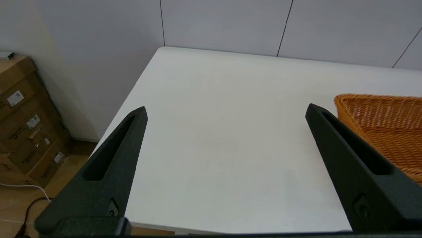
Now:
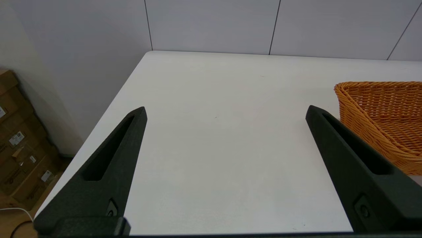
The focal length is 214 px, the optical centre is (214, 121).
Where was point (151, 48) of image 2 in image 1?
[163, 43]
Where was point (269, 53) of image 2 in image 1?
[277, 55]
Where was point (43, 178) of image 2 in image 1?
[55, 159]
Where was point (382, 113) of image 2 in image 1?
[378, 124]
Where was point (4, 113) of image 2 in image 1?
[22, 97]
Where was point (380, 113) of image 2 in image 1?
[376, 124]
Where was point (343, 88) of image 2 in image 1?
[342, 99]
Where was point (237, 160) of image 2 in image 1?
[239, 160]
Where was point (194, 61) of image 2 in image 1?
[204, 60]
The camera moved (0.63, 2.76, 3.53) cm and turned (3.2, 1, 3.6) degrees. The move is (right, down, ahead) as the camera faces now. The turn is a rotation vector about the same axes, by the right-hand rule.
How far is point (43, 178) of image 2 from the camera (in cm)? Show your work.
Match in image 1: (55, 159)
Lens distortion: small
Corrected for the turn = (55, 159) rotated by (-3.2, -1, -3.6) degrees = (50, 182)
Disparity in x = 50 - 43 = 7 px, too small to triangulate
Depth by eye ≈ 87.9 cm
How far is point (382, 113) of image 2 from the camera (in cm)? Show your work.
Match in image 1: (378, 124)
Lens distortion: small
Corrected for the turn = (378, 124) rotated by (-3.2, -1, -3.6) degrees = (373, 126)
Disparity in y = 126 - 113 = 13 px
Pixels from centre = 126 - 121 = 5 px
Depth = (focal length * move down - pixels from centre * move ahead) / disparity = (214 * 2.76 - 5 * 3.53) / 13 = (590.64 - 17.65) / 13 = 572.99 / 13 = 44.1 cm
